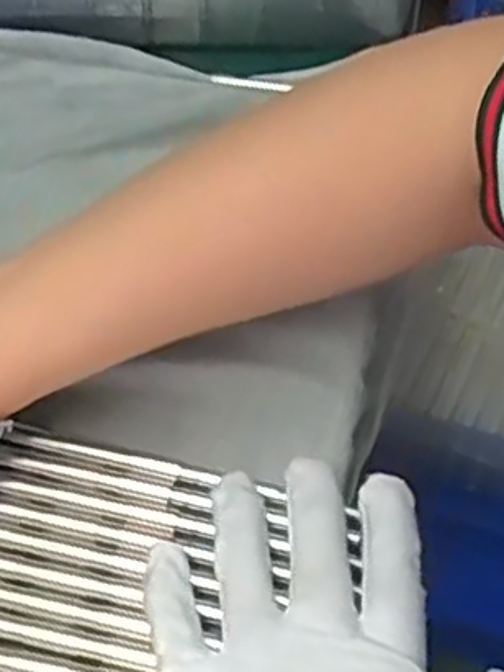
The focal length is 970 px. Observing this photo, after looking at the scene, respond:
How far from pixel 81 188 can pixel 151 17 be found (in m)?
0.101

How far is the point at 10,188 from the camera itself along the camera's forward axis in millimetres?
436

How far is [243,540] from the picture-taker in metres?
0.326

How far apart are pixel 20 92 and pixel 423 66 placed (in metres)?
0.226

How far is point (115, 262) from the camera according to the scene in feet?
1.073

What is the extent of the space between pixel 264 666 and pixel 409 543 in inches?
2.74

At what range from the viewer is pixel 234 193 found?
323mm

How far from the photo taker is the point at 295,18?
1.569 ft

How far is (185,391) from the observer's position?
37.8cm

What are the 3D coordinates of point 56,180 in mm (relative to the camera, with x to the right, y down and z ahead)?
(-89, -70, 438)

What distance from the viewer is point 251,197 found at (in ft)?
1.062

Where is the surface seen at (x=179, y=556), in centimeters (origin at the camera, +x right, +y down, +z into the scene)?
(-2.5, 7.5, 32.5)

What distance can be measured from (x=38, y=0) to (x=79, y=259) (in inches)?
8.43

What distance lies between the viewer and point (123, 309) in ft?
1.089

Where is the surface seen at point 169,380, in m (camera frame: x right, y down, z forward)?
(-0.033, 0.018, 0.379)

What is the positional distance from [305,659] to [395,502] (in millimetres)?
71

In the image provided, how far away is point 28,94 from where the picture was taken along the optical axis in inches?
18.36
